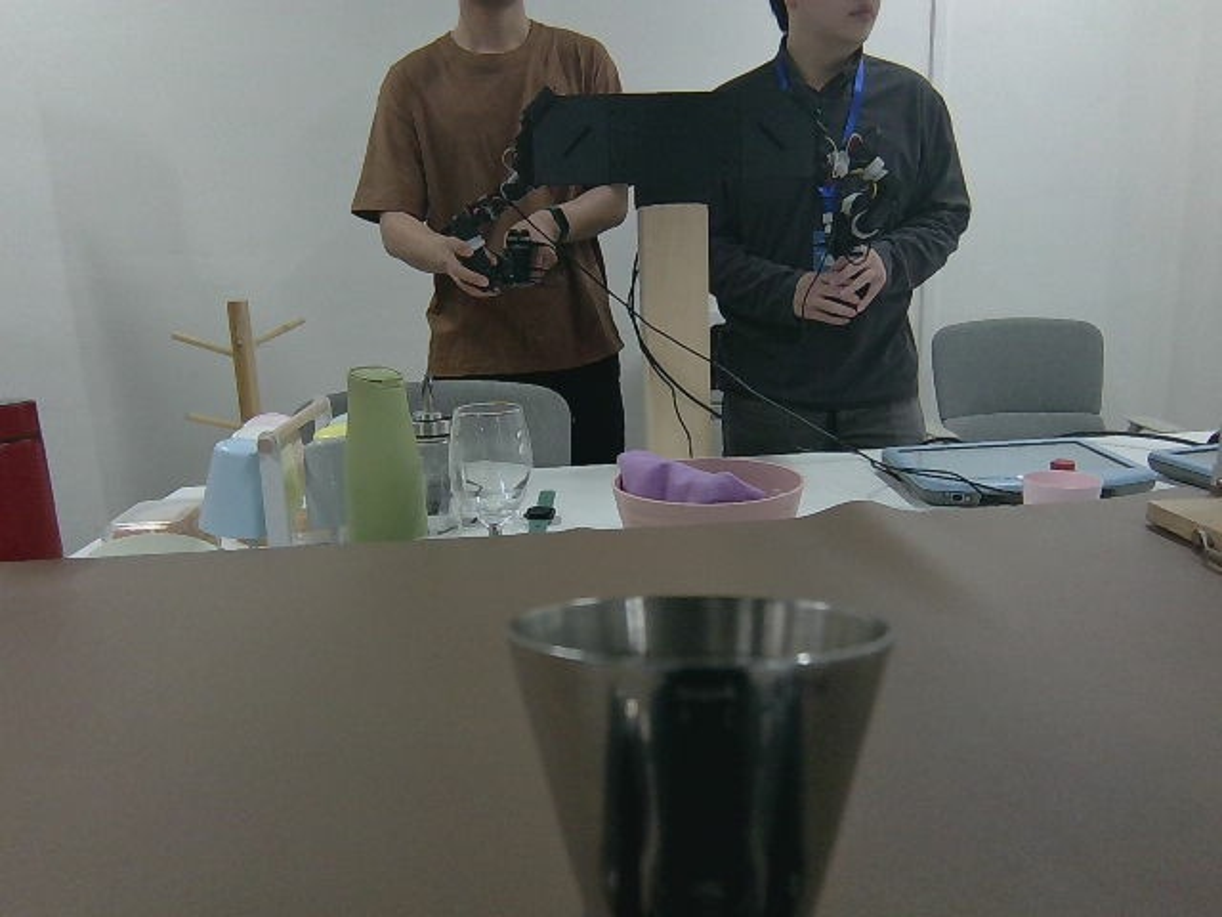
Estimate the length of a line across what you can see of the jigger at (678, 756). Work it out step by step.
Real span ≈ 8.2 cm
Endpoints: (541, 756), (856, 756)
Span in pixels = 856 - 541 = 315 px
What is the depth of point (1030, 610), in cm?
54.2
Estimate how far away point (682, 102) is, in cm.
122.9
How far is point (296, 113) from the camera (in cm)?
237.3
